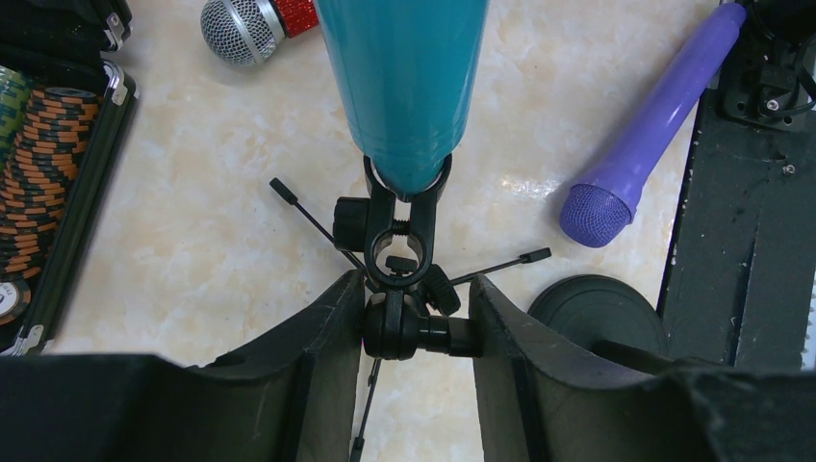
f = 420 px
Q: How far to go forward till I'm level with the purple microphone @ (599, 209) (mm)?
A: 115 mm
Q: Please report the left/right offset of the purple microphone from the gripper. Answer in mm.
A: right 127 mm
